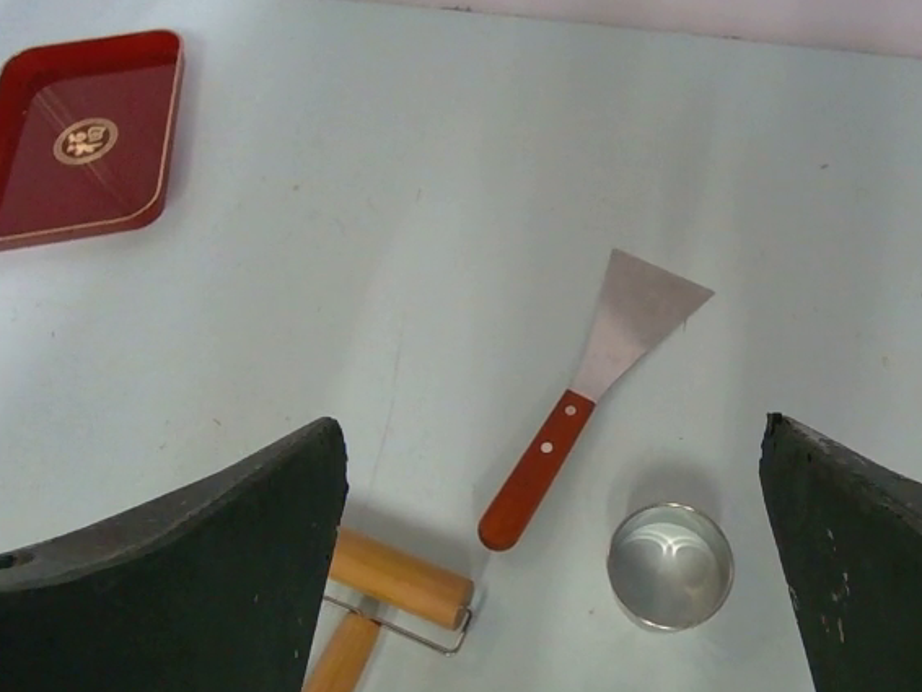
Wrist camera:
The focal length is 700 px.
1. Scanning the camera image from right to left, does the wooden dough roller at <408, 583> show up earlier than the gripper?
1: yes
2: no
2
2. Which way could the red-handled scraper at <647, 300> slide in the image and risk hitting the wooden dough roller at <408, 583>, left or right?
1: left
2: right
1
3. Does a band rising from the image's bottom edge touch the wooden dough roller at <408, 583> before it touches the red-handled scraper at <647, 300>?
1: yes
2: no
1
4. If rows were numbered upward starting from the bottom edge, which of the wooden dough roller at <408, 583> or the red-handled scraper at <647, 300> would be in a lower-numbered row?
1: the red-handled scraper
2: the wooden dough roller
2
